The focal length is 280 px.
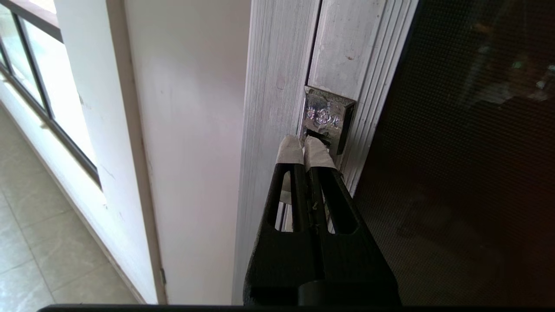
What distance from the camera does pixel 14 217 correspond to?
6.142 ft

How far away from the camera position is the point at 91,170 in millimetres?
1459

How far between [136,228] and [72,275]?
0.905m

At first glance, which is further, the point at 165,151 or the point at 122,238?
the point at 122,238

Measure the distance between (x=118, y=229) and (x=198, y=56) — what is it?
1095 millimetres

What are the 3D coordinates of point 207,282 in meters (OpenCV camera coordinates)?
(-0.213, 0.381, 0.843)

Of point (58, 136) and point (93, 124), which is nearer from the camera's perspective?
point (93, 124)

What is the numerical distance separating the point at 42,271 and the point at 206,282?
4.420ft

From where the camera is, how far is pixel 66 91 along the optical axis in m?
1.303

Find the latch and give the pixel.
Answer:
[326, 117]

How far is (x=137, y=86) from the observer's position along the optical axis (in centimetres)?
71.2

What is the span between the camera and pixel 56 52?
1.220 metres

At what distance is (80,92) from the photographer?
943 mm

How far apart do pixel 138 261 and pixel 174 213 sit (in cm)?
57.4

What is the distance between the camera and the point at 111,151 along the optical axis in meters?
0.936

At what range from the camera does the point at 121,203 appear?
107.3 cm

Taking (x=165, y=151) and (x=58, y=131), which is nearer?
(x=165, y=151)

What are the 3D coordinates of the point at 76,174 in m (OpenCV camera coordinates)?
(-1.138, 0.109, 1.581)
